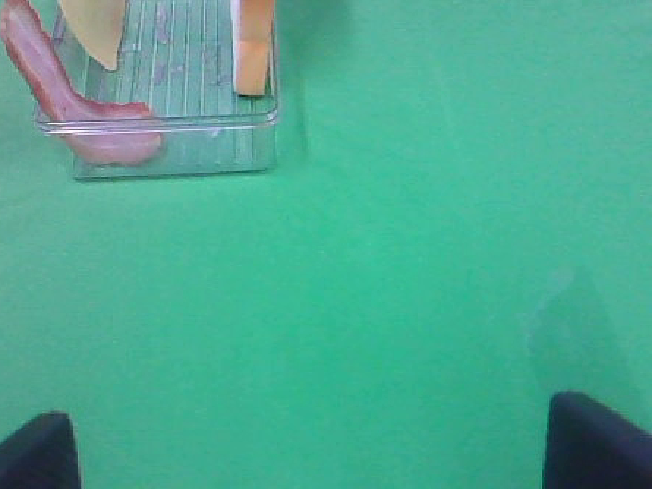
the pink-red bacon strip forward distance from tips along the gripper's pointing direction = 12in
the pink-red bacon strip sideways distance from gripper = left 5in
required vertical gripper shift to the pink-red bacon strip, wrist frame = up 2in
